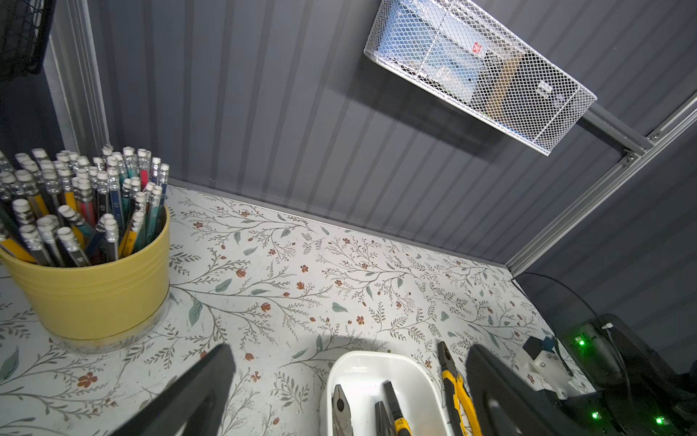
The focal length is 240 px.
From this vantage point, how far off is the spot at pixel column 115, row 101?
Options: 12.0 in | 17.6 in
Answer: 17.6 in
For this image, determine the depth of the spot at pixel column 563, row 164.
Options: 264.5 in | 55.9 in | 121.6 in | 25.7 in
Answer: 25.7 in
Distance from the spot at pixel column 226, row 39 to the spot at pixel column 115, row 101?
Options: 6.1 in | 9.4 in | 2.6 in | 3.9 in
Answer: 9.4 in
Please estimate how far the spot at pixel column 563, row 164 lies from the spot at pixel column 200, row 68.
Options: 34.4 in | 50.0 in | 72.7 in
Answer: 34.4 in
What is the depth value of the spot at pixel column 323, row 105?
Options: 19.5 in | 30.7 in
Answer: 19.5 in
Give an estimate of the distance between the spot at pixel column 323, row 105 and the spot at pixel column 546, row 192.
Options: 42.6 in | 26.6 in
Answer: 26.6 in
